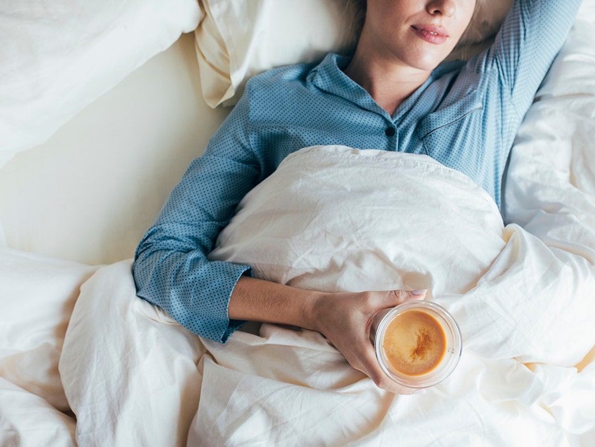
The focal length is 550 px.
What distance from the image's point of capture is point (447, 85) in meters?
1.17

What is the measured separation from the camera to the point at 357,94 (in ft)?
3.68

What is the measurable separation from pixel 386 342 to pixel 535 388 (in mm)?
225

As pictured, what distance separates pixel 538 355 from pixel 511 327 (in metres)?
0.06

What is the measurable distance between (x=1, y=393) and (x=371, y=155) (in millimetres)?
691

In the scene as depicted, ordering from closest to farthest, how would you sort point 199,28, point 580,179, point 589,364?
point 589,364, point 580,179, point 199,28

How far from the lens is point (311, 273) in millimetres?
859

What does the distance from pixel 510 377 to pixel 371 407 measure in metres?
0.20

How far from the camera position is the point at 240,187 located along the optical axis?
1103mm

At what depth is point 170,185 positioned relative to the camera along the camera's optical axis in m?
1.19

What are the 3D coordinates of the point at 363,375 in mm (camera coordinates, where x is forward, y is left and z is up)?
(777, -94, -215)

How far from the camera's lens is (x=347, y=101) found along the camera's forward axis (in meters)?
1.13

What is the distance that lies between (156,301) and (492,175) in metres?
0.69

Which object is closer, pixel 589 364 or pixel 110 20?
pixel 589 364

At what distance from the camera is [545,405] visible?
78 centimetres

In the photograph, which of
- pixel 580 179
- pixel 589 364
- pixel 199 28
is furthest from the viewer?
pixel 199 28

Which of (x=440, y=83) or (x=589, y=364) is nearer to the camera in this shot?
(x=589, y=364)

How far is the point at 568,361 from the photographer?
82cm

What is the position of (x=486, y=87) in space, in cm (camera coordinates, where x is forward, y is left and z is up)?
(111, -38, 27)

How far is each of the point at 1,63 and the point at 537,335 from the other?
97 centimetres

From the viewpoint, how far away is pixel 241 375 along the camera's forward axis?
0.81 meters

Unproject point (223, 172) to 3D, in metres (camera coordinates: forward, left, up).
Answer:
(1.09, 0.15, 0.10)

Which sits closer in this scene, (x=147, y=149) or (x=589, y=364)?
(x=589, y=364)
